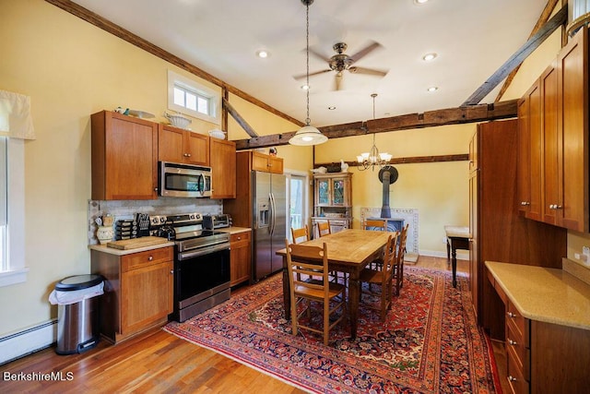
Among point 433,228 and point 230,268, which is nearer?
point 230,268

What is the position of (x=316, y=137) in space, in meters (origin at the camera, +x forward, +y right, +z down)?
(2.85, 0.24, -0.67)

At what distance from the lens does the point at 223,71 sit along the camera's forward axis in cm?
400

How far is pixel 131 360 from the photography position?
7.45ft

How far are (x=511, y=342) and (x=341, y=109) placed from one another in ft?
16.3

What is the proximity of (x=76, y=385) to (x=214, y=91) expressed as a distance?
389cm

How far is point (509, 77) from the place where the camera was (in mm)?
3984

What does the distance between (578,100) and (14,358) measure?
4578 millimetres

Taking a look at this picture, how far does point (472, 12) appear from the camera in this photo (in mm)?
2682

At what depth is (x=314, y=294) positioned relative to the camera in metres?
2.50

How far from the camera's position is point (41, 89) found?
2445mm

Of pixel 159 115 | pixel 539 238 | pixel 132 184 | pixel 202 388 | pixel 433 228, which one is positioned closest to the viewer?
pixel 202 388

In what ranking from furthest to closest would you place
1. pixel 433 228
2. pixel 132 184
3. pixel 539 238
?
pixel 433 228 > pixel 132 184 > pixel 539 238

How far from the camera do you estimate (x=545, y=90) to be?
1.85m

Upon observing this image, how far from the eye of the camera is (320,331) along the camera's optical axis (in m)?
2.43

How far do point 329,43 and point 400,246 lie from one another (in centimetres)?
283

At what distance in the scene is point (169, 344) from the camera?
252cm

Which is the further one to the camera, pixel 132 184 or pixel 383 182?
pixel 383 182

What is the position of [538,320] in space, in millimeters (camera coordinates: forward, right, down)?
(1387, 1319, 668)

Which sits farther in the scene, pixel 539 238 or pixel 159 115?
pixel 159 115

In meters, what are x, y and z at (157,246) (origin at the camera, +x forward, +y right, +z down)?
(2.76, -1.48, 0.54)

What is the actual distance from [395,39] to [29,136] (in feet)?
13.1

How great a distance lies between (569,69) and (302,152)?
5588 millimetres
